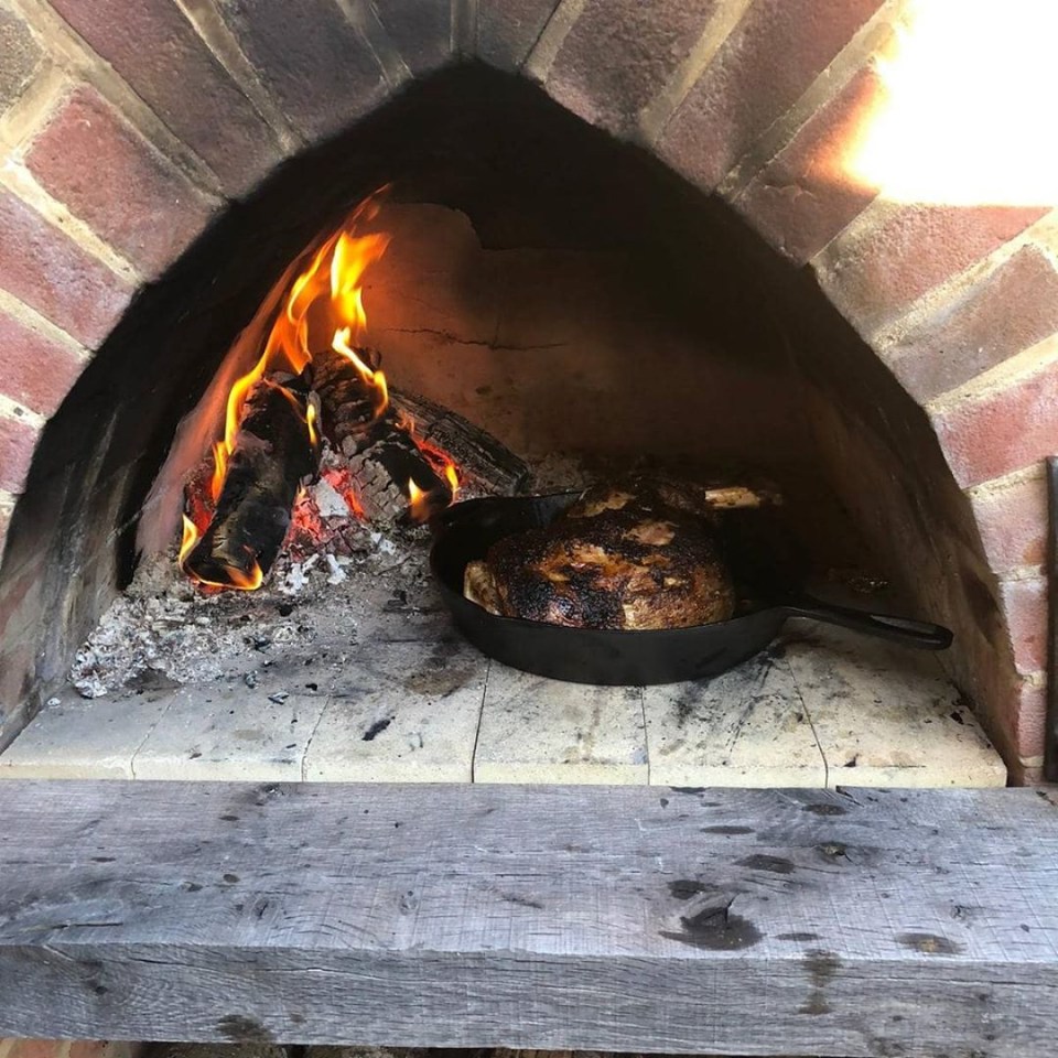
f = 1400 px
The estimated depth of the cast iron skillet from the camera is one hundred seven centimetres.
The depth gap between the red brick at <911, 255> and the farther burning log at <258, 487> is forty centimetres.
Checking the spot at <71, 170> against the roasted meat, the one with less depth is the spot at <71, 170>.
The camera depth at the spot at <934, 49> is eighty-eight centimetres.
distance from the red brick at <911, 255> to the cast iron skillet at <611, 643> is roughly thirty-six centimetres
